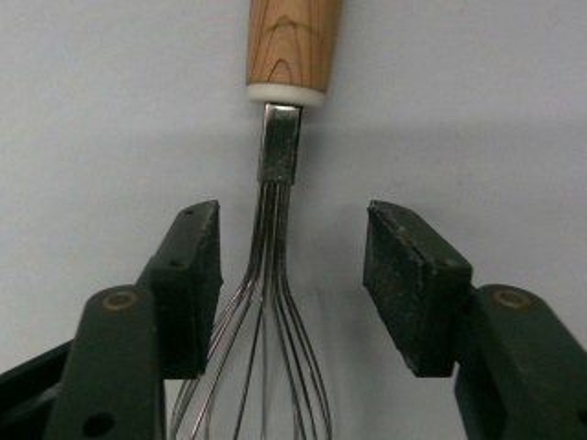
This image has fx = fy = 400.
[request] whisk visible? Answer yes or no.
[reply] yes
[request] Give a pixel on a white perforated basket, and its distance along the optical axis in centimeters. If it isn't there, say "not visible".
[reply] not visible
[request] How far is the point at (474, 77) located from the point at (340, 387) in centimeters?
[reply] 10.4 cm
